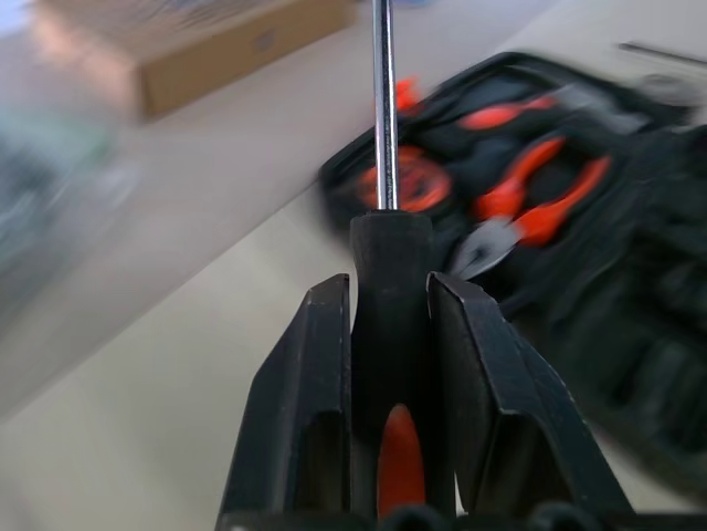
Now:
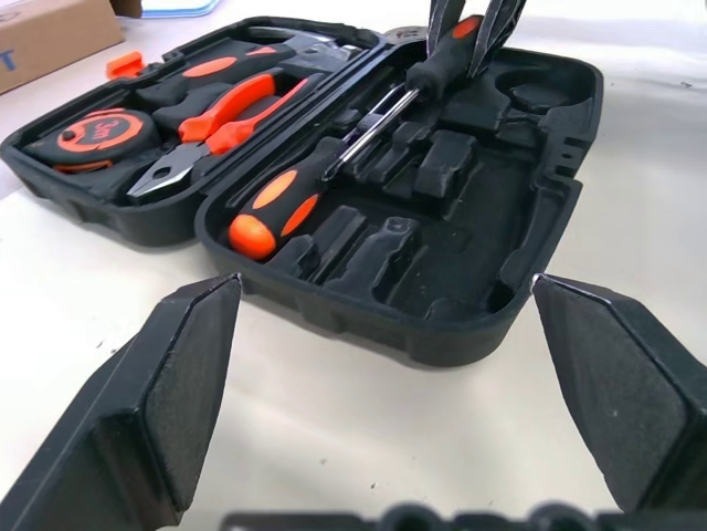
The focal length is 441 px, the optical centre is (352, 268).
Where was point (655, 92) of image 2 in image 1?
out of view
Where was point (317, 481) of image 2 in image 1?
out of view
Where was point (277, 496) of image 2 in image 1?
out of view
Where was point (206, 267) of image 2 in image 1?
hidden
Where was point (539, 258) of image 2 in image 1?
out of view
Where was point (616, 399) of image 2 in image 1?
on the gripper
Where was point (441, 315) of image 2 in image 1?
out of view
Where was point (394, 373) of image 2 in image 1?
out of view
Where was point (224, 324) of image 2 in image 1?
on the gripper
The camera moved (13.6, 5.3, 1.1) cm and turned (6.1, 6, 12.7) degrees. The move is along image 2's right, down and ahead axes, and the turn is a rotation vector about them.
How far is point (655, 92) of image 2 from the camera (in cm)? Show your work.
In image 1: out of view, so can't triangulate
Depth by eye ≈ 30.5 cm
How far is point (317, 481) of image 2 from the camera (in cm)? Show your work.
In image 1: out of view, so can't triangulate
Depth by eye ≈ 13.8 cm
